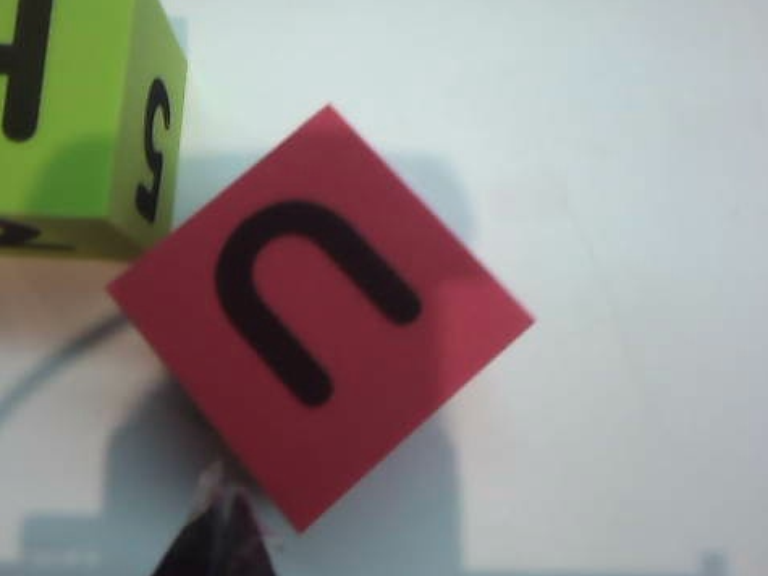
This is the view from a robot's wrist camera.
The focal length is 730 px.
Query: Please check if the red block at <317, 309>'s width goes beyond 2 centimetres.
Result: Yes.
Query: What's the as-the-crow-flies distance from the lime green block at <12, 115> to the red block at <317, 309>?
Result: 6.1 centimetres.
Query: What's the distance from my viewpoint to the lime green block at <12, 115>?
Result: 12.5 centimetres.
